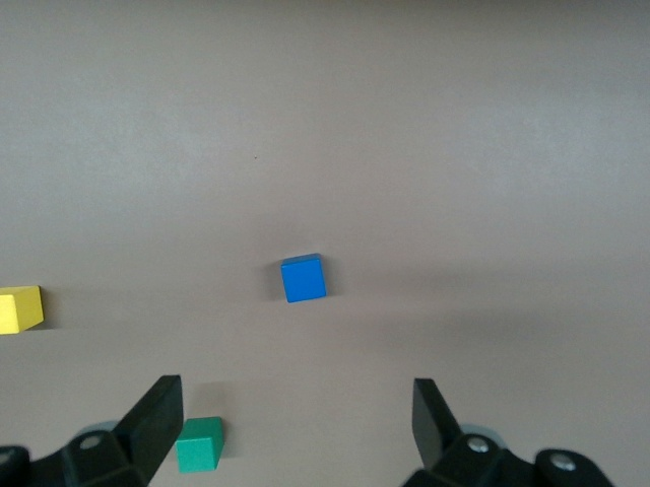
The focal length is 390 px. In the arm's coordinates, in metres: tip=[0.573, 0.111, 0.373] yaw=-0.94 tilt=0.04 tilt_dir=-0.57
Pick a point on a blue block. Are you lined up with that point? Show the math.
Blue block: pixel (303, 278)
Spot straight below the gripper: (306, 266)
Error right in the picture ≈ -0.005 m
Error up in the picture ≈ -0.015 m
Picture right, in the arm's axes = (cos(yaw), sin(yaw)) = (cos(-0.94), sin(-0.94)) = (0.590, -0.808)
Picture up, in the arm's axes = (-sin(yaw), cos(yaw)) = (0.808, 0.590)
Move = error right × picture right + error up × picture up = -0.005 × (0.590, -0.808) + (-0.015) × (0.808, 0.590) = (-0.015, -0.005) m
Goal = tip + move = (0.573, 0.111) + (-0.015, -0.005) = (0.558, 0.106) m
Distance to move = √((-0.015)² + (-0.005)²) = 0.016 m
Lined up (within 0.02 m)? 0.016 < 0.02, so yes
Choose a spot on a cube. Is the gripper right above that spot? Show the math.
Cube: pixel (199, 443)
Spot straight below the gripper: (306, 266)
Error right in the picture ≈ -0.147 m
Error up in the picture ≈ -0.237 m
Picture right, in the arm's axes = (cos(yaw), sin(yaw)) = (cos(-0.94), sin(-0.94)) = (0.590, -0.808)
Picture up, in the arm's axes = (-sin(yaw), cos(yaw)) = (0.808, 0.590)
Move = error right × picture right + error up × picture up = -0.147 × (0.590, -0.808) + (-0.237) × (0.808, 0.590) = (-0.278, -0.021) m
Goal = tip + move = (0.573, 0.111) + (-0.278, -0.021) = (0.295, 0.090) m
Distance to move = √((-0.278)² + (-0.021)²) = 0.279 m
Lined up (within 0.02 m)? 0.279 ≥ 0.02, so no
